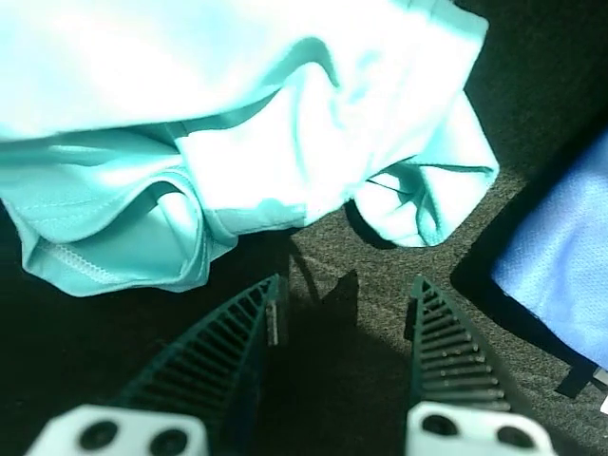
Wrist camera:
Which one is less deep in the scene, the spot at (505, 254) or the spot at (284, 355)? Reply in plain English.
The spot at (505, 254), I think.

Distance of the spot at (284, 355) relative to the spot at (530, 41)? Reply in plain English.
Straight line: 7.0 in.

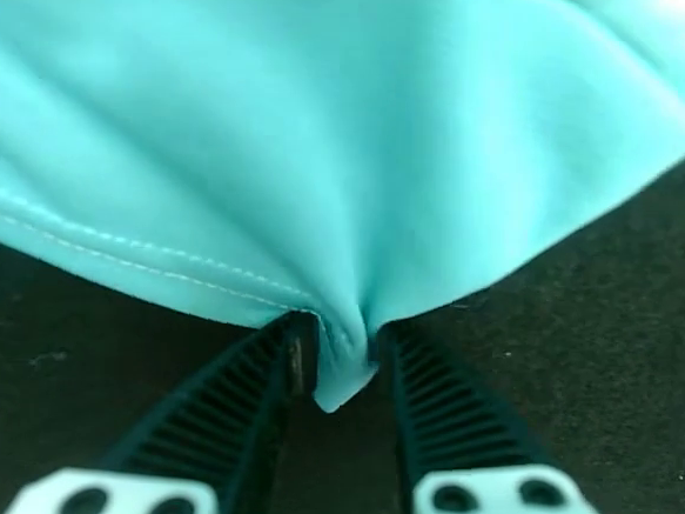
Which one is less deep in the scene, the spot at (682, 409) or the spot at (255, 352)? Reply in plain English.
The spot at (255, 352), I think.

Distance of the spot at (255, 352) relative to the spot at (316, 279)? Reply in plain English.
Straight line: 0.8 in.

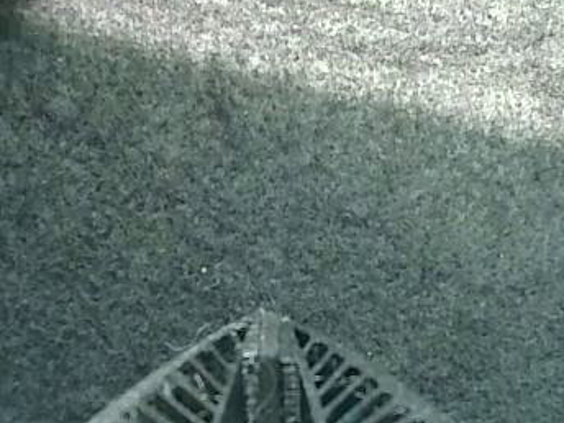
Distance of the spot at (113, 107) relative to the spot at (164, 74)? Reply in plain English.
Straight line: 0.5 in.

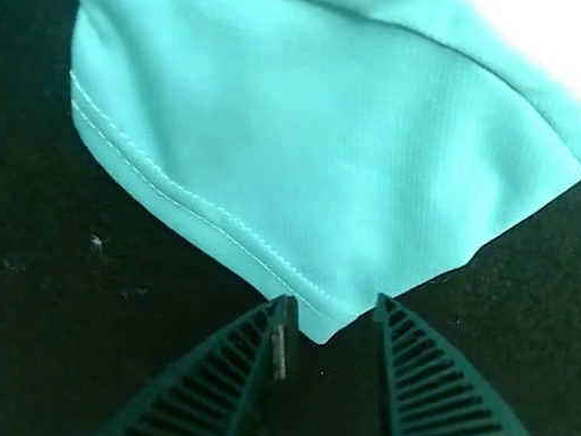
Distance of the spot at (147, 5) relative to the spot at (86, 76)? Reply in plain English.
Straight line: 1.1 in.

